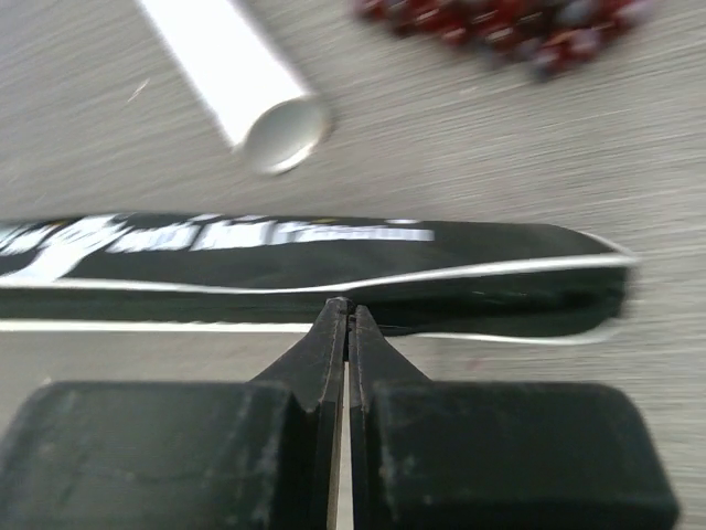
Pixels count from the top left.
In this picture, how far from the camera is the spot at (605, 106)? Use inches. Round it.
About 10in from the camera.

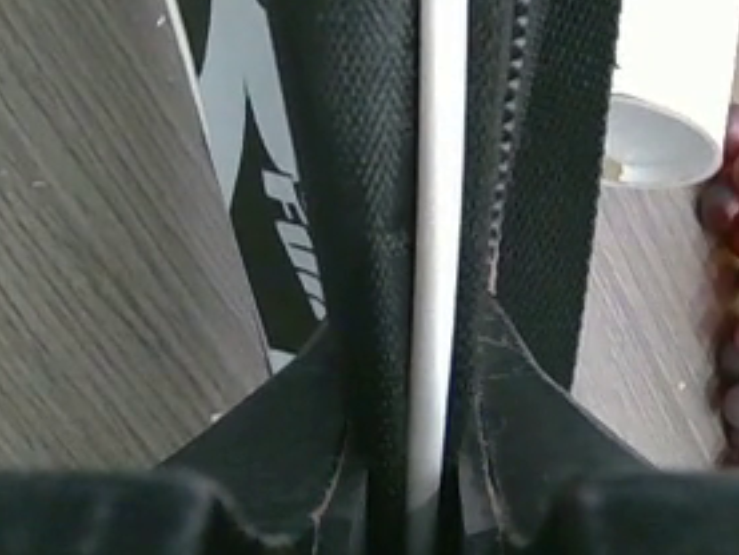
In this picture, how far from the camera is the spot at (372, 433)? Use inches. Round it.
About 4in from the camera.

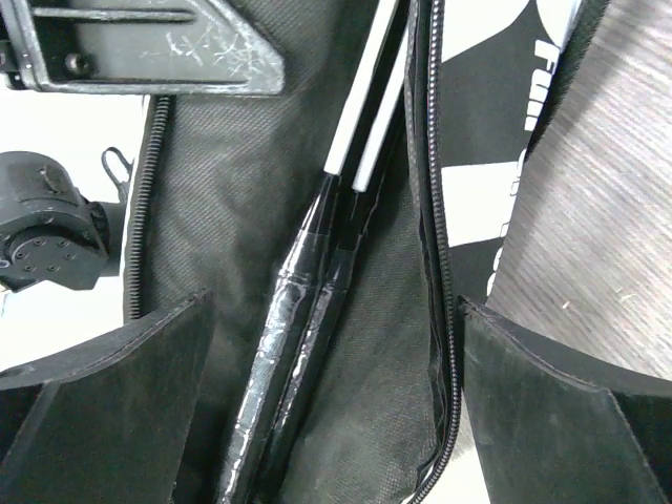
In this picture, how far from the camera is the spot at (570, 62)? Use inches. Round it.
About 6in from the camera.

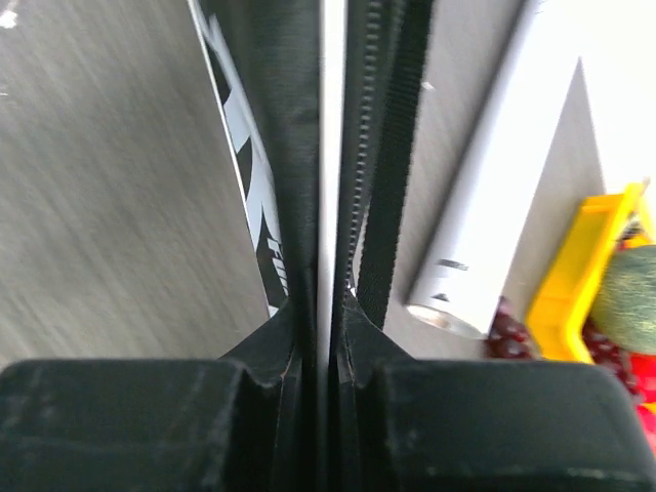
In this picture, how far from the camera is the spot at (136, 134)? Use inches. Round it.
About 9in from the camera.

